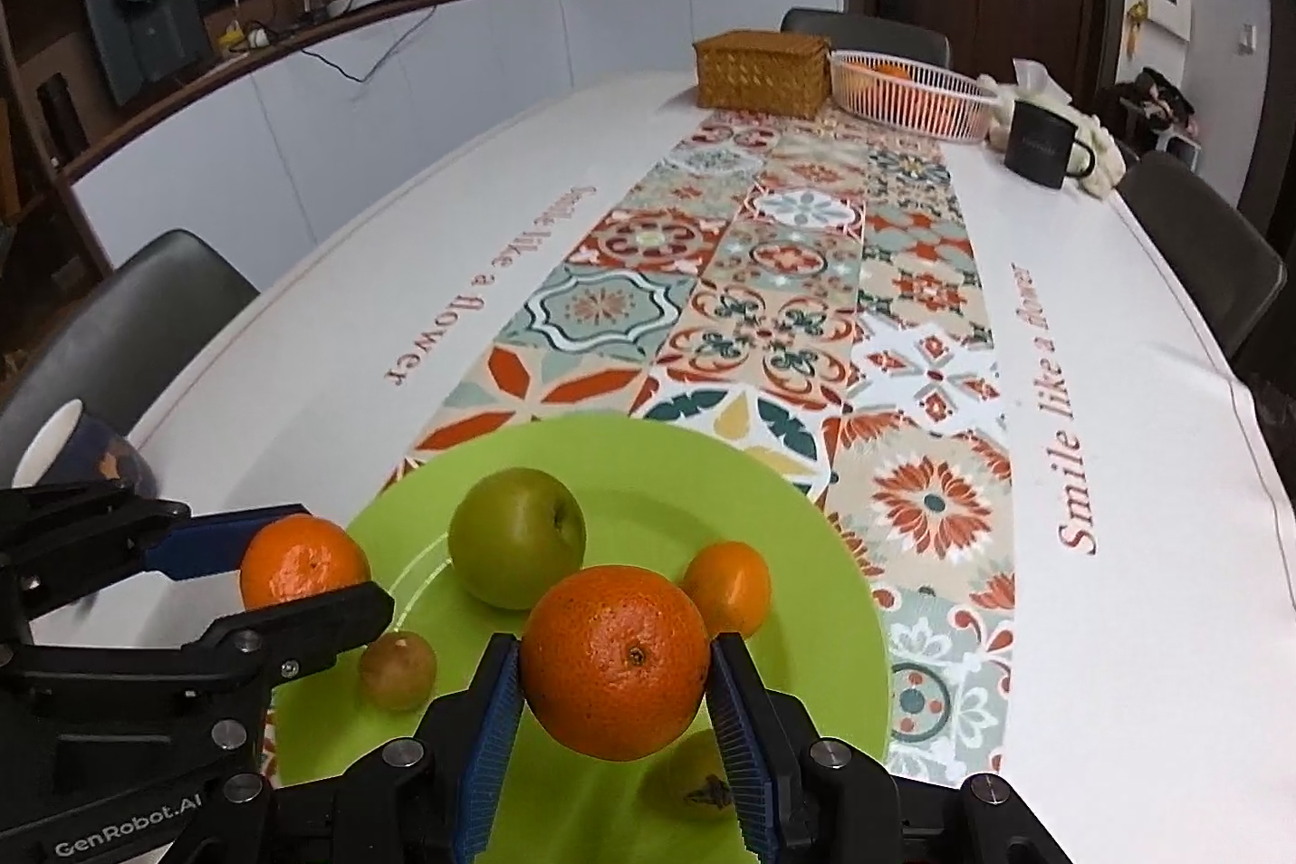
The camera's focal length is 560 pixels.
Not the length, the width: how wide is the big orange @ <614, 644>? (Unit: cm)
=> The big orange @ <614, 644>: about 3.7 centimeters.
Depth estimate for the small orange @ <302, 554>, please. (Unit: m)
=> The small orange @ <302, 554> sits about 0.135 meters away.
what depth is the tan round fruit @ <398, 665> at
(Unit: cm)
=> Looks like 17.2 centimeters.
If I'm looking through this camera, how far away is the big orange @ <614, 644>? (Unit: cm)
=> Roughly 10.0 centimeters.
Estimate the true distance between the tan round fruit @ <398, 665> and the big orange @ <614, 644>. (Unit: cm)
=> My estimate is 10.6 centimeters.
